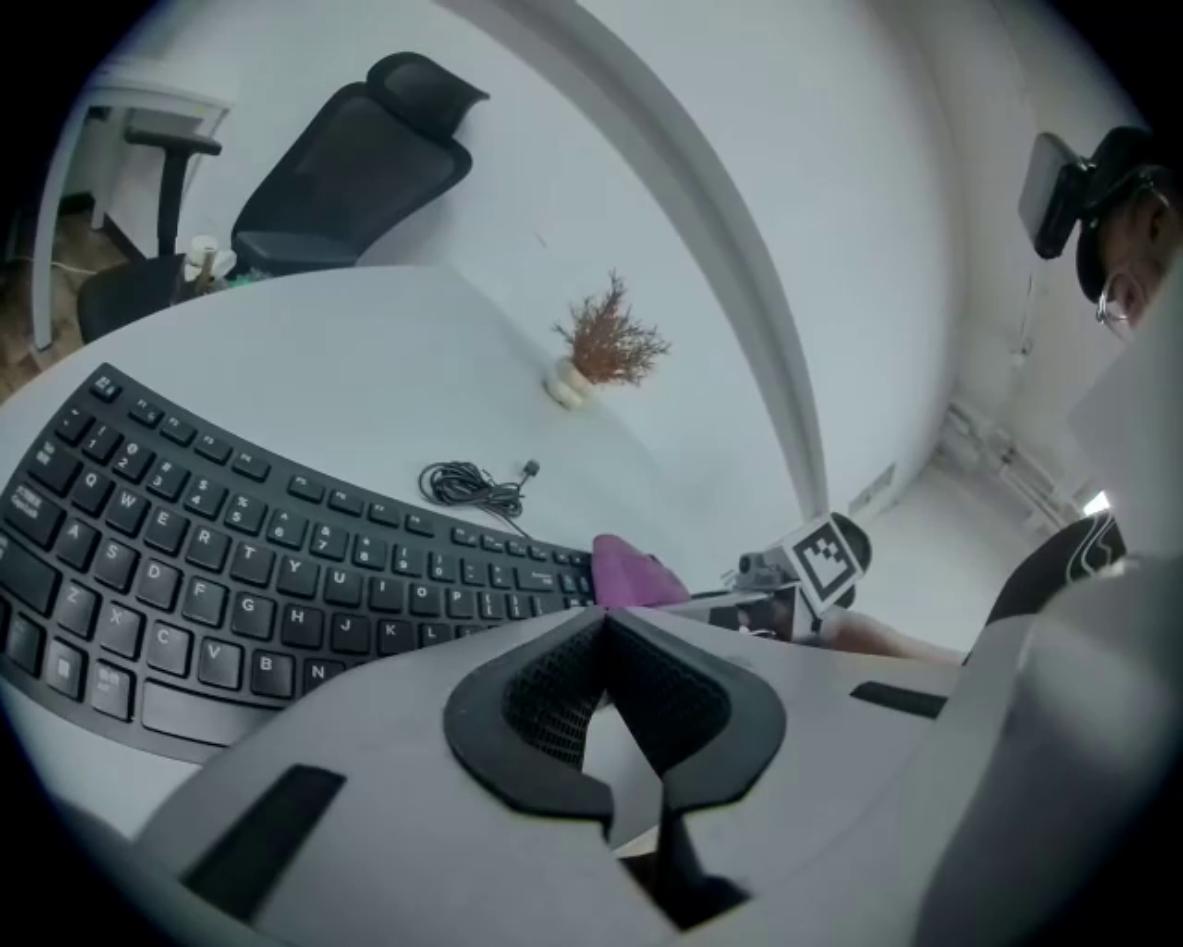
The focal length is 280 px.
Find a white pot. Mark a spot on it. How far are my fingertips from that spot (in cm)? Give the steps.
Where the fingertips would meet: pixel (617, 600), depth ~ 11.0 cm
White pot: pixel (564, 383), depth ~ 56.4 cm
Forward = object depth - fingertip depth = 56.4 - 11.0 = 45.4 cm
Right of the fingertips ~ -7.8 cm
Down from the fingertips ~ -23.8 cm
Straight-line distance = sqrt(forward**2 + right**2 + down**2) = sqrt(45.4**2 + (-7.8)**2 + (-23.8)**2) = 51.9 cm
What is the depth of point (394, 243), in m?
0.54
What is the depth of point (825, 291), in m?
0.71
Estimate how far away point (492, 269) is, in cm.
65.7
